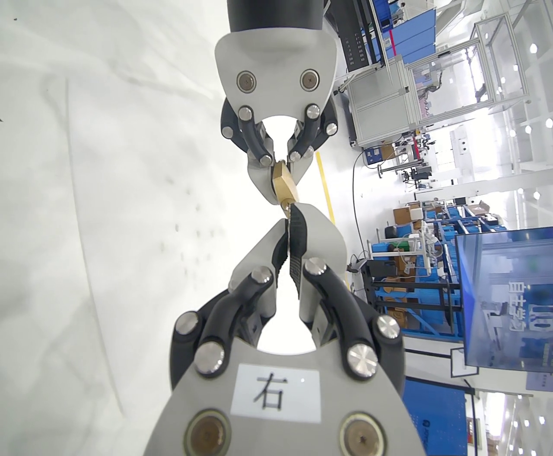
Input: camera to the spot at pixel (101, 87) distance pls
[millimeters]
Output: 175 millimeters
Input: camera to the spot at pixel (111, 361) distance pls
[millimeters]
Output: 158 millimeters
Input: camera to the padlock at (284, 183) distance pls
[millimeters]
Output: 154 millimeters
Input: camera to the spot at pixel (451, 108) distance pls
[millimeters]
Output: 2460 millimeters
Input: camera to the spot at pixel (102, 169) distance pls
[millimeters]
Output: 172 millimeters
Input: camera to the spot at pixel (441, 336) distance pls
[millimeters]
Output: 2283 millimeters
